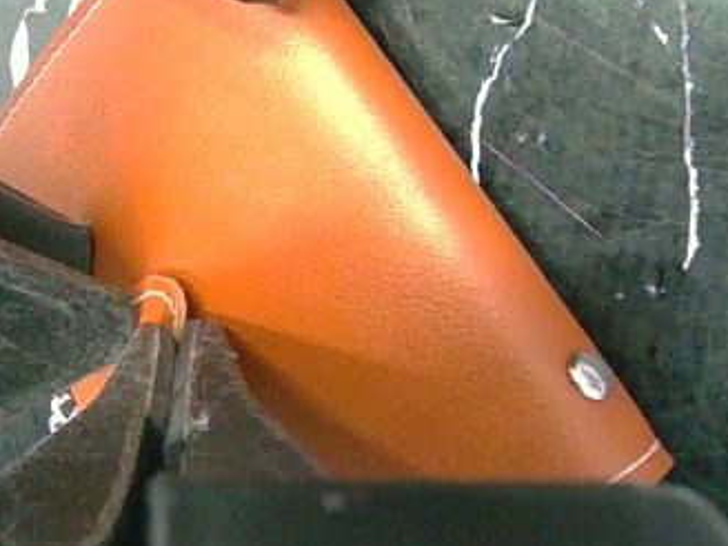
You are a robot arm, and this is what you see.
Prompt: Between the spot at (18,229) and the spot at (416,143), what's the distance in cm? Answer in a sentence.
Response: The distance of the spot at (18,229) from the spot at (416,143) is about 6.3 centimetres.

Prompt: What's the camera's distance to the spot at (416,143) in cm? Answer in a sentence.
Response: The estimated depth of the spot at (416,143) from the camera is 13.4 centimetres.

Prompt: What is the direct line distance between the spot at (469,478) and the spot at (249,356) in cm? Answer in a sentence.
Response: Between the spot at (469,478) and the spot at (249,356), the distance is 3.7 centimetres.

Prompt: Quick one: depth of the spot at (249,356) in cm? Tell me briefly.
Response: The camera depth at the spot at (249,356) is 14.8 centimetres.

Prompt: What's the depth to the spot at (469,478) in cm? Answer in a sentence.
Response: The distance from the camera to the spot at (469,478) comes out to 14.2 centimetres.

